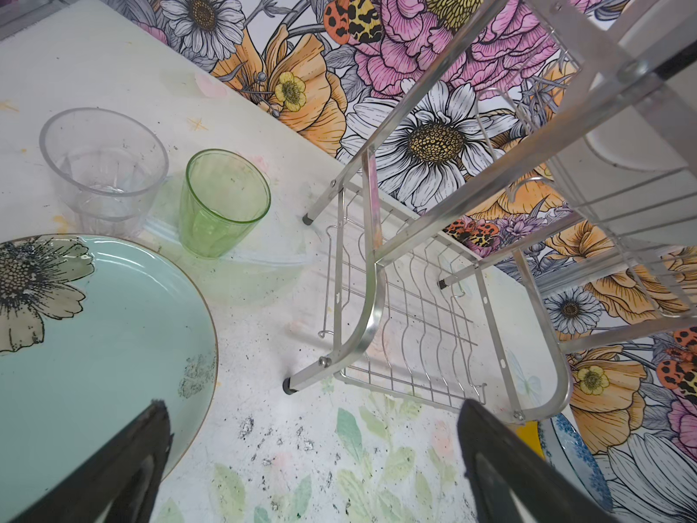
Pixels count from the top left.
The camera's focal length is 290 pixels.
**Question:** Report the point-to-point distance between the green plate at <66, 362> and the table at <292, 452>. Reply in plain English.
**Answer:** The Euclidean distance from the green plate at <66, 362> to the table at <292, 452> measures 20.9 centimetres.

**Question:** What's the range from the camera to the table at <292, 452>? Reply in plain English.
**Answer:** The photo places the table at <292, 452> at a depth of 29.1 centimetres.

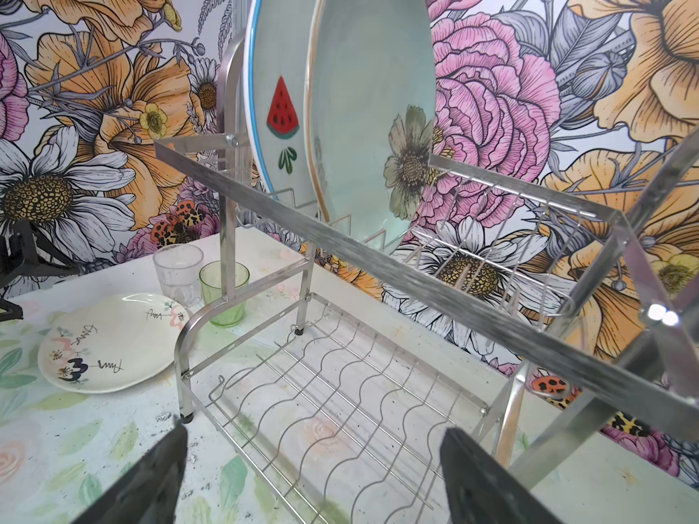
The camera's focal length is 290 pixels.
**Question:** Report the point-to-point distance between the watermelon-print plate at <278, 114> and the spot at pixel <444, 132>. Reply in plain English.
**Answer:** The Euclidean distance from the watermelon-print plate at <278, 114> to the spot at pixel <444, 132> measures 42.3 centimetres.

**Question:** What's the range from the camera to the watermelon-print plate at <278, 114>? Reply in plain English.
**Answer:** The photo places the watermelon-print plate at <278, 114> at a depth of 20.1 centimetres.

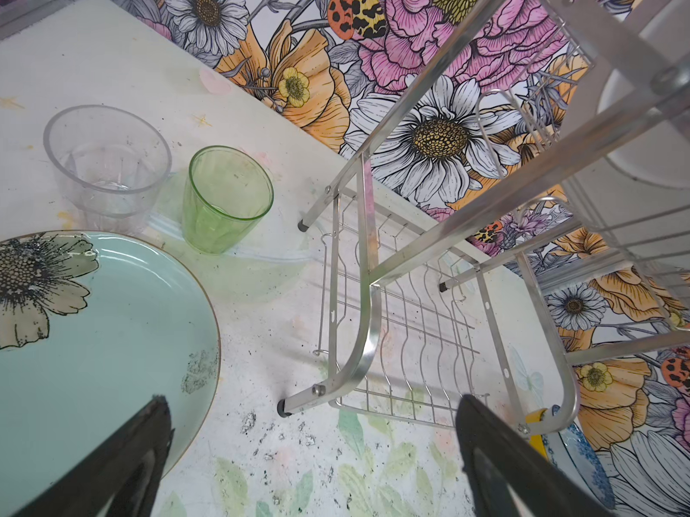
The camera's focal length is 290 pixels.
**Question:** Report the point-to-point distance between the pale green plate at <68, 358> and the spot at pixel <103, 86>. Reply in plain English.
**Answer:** The Euclidean distance from the pale green plate at <68, 358> to the spot at pixel <103, 86> measures 30.7 centimetres.

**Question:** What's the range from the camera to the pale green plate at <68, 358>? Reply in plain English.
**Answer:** The photo places the pale green plate at <68, 358> at a depth of 20.4 centimetres.

